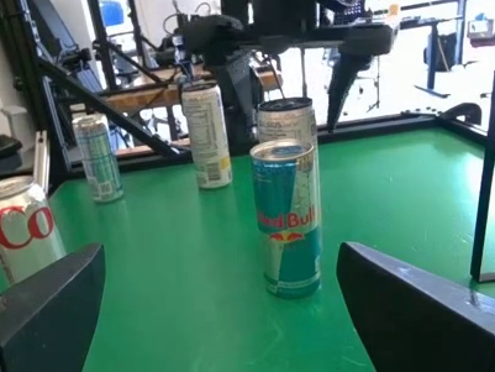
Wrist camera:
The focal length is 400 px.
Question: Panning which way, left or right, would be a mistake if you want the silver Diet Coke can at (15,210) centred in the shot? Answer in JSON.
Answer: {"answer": "right"}

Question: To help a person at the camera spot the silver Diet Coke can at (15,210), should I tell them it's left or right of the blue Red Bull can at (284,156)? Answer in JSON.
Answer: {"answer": "left"}

